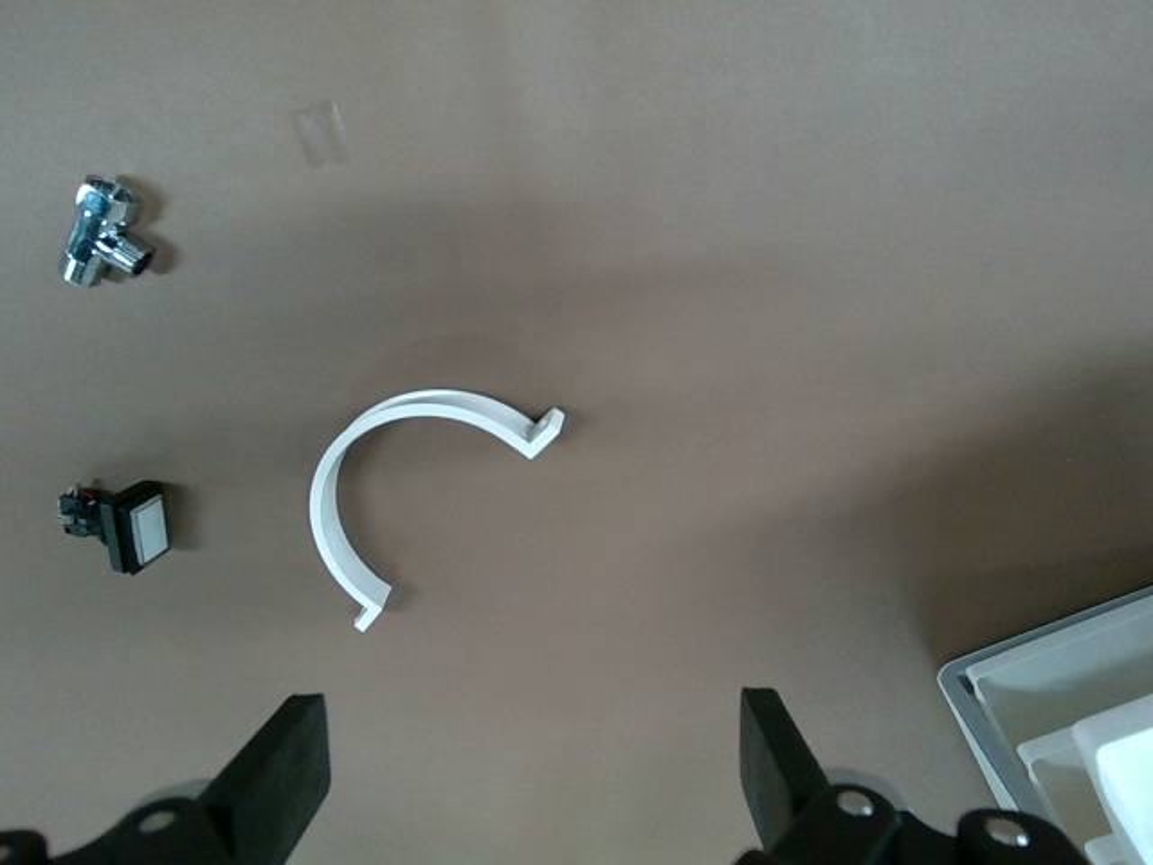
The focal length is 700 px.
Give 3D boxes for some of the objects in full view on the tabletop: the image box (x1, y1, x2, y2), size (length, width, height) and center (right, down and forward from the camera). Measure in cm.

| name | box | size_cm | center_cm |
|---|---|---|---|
| white curved plastic part | [310, 389, 564, 633] | [19.0, 9.1, 2.0] | [-10.0, 2.7, 41.8] |

